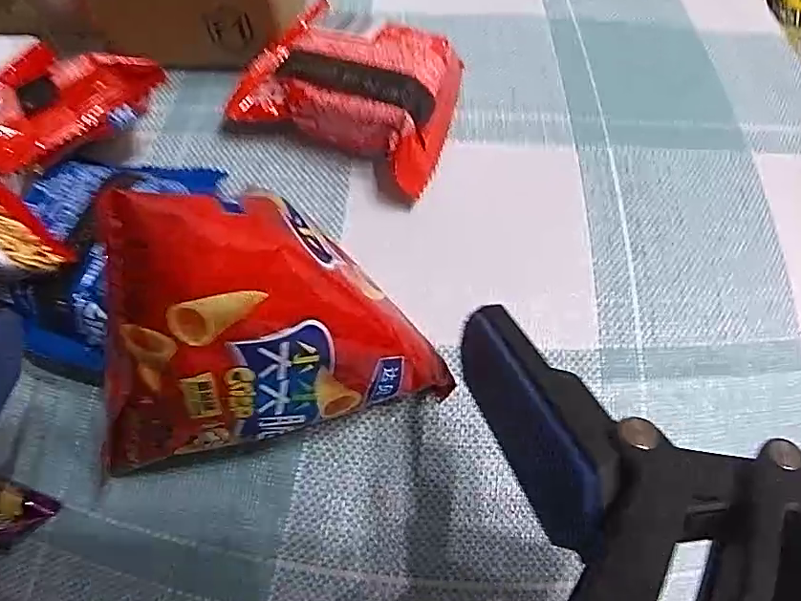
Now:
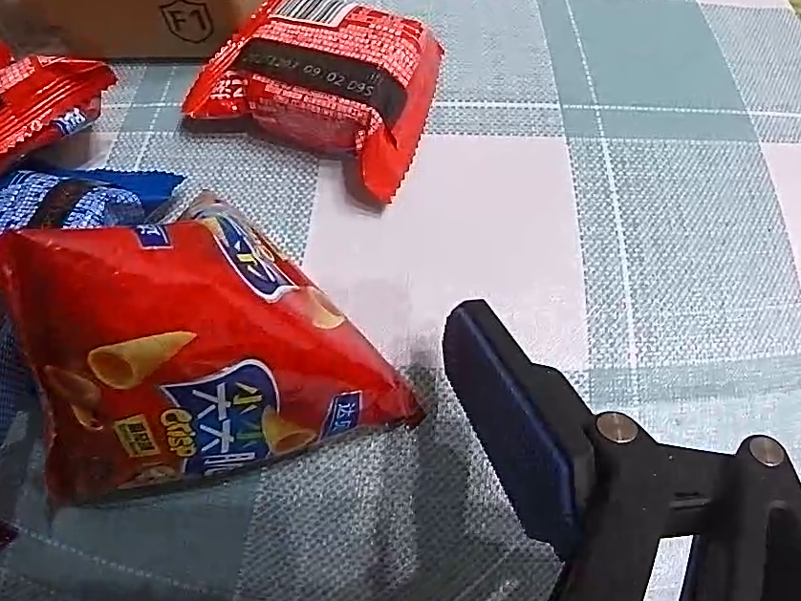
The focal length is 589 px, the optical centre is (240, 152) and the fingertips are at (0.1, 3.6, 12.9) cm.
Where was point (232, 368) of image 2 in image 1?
[295, 327]
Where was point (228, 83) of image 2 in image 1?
[269, 88]
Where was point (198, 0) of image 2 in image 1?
[240, 12]
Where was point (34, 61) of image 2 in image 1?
[92, 59]
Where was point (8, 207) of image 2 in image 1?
[59, 195]
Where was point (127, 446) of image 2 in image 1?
[191, 406]
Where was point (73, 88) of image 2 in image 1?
[125, 86]
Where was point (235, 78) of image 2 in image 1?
[275, 84]
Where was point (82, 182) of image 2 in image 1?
[132, 174]
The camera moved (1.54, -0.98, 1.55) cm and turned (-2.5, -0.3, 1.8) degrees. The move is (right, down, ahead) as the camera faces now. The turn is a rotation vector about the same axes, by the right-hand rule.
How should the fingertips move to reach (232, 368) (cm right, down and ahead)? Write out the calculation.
Match in image 1: (295, 327)
Lens distortion: small
Corrected for the turn = (295, 327) rotated by (2.5, 0.3, -1.8) degrees = (302, 298)
Parallax in x = 302 − 232 = 70 px
Pixels from centre = 302 − 240 = 62 px
Depth = (focal length × move right − pixels from centre × move ahead) / parallax = (589 × 1.54 − 62 × 1.55) / 70 = (907.06 − 96.1) / 70 = 810.96 / 70 = 11.6 cm
Right of the camera ≈ -0.2 cm
Down from the camera ≈ 4.5 cm
From the fingertips = (right, down, depth) − fingertips = (-0.2, 4.5, 11.6) − (0.1, 3.6, 12.9) = (-0.3, 0.9, -1.3) cm
Would the fingertips close on that exact spot? yes
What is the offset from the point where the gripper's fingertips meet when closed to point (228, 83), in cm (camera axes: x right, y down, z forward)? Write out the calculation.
Match in image 1: (269, 88)
Lens distortion: small
Corrected for the turn = (269, 88) rotated by (2.5, 0.3, -1.8) degrees = (270, 61)
Parallax in x = 270 − 228 = 42 px
Pixels from centre = 270 − 240 = 30 px
Depth = (focal length × move right − pixels from centre × move ahead) / parallax = (589 × 1.54 − 30 × 1.55) / 42 = (907.06 − 46.5) / 42 = 860.56 / 42 = 20.5 cm
Right of the camera = (x − centre x) × depth / focal length = (228 − 240) × 20.5 / 589 = -0.4 cm
Down from the camera = (y − centre y) × depth / focal length = (83 − 152) × 20.5 / 589 = -2.4 cm
From the fingertips = (right, down, depth) − fingertips = (-0.4, -2.4, 20.5) − (0.1, 3.6, 12.9) = (-0.5, -6.0, 7.6) cm
Would the fingertips close on that exact spot? no
